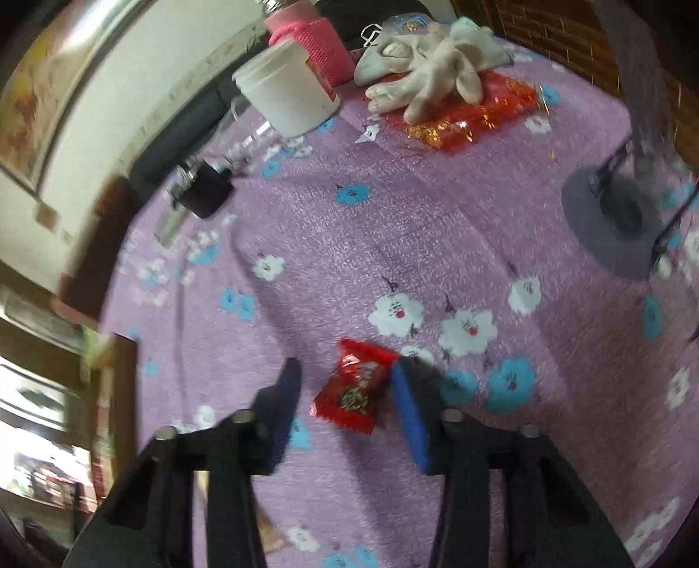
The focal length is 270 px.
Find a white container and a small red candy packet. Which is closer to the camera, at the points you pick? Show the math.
White container: at (280, 81), depth ~ 20.1 cm
Small red candy packet: at (348, 399), depth ~ 11.8 cm
Comparison: 11.8 < 20.1
Closer: small red candy packet
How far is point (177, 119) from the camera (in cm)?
97.9
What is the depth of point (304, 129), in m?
0.257
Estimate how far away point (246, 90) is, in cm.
21.0
